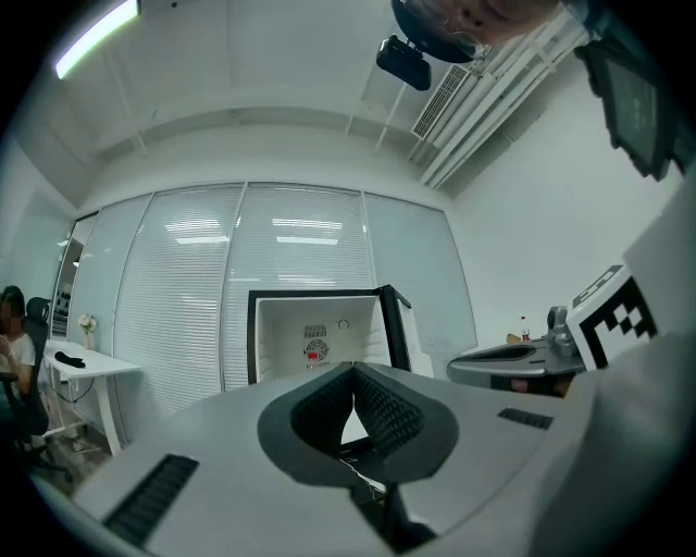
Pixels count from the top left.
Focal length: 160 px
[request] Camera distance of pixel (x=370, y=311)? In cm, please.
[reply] 55.8 cm
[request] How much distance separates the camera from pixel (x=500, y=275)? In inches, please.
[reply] 51.9 in
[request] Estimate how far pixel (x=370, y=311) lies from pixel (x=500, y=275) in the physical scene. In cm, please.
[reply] 164.8 cm
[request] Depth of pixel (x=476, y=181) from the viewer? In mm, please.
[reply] 1482 mm
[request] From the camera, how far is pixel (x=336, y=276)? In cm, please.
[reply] 117.1 cm
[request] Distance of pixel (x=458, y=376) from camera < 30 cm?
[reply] yes
